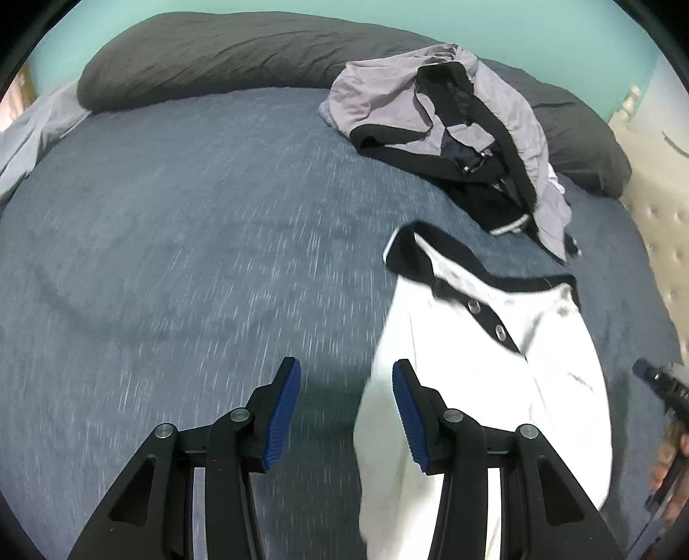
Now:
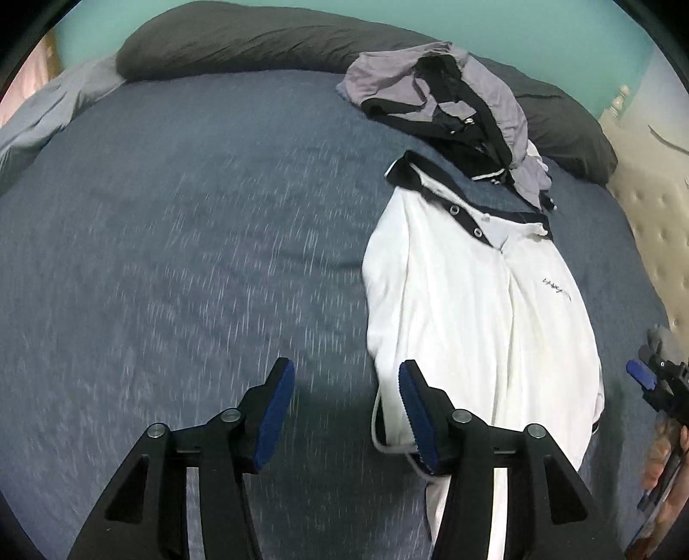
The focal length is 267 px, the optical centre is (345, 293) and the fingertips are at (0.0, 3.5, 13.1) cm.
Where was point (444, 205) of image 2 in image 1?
[461, 300]
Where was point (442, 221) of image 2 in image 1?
[457, 322]
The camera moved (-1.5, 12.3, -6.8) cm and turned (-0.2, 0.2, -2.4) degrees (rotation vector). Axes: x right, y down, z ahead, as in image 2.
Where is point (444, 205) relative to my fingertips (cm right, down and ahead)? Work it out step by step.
Same point in image 1: (461, 300)
Lens distortion: too large to triangulate
Depth by eye ≈ 31.4 cm
Right of the camera ≈ 12.7 cm
Down from the camera ≈ -11.4 cm
From the fingertips = (right, down, depth) - fingertips = (12.7, -11.4, 31.4) - (0.0, 3.5, 13.1) = (12.7, -14.9, 18.3) cm
Between the fingers? no
